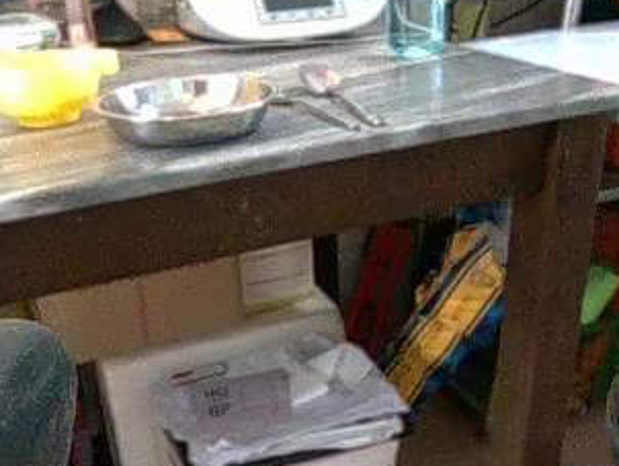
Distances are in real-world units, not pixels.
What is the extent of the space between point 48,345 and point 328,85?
0.77 metres

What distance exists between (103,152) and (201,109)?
0.11 meters

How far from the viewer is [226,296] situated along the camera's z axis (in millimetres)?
1265

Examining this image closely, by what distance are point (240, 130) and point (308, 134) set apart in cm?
6.1

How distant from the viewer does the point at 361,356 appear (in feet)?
4.00

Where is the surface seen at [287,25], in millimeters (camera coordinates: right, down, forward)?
(-28, -255, 1068)

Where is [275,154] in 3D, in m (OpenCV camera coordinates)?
(-0.027, -0.061, 0.673)

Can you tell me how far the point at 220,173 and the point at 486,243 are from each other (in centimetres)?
61.0

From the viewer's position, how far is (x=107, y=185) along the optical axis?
0.63 meters

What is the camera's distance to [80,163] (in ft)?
2.21

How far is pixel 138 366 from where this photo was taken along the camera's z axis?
1.20 metres

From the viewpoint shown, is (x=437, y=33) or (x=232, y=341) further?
(x=232, y=341)

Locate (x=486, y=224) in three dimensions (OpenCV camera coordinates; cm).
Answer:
(25.0, -1.0, 119.2)

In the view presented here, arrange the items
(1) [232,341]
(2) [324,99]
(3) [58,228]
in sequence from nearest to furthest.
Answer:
1. (3) [58,228]
2. (2) [324,99]
3. (1) [232,341]

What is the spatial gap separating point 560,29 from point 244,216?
63.9 cm

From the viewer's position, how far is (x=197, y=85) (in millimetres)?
800

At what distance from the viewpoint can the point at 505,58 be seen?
3.168 feet

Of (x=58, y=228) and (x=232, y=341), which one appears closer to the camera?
(x=58, y=228)

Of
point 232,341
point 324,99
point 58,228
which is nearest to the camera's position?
point 58,228

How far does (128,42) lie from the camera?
1.17 m

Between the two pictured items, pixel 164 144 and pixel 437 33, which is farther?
pixel 437 33

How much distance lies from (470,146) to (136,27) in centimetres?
59.6

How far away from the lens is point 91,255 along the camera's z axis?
65.3cm
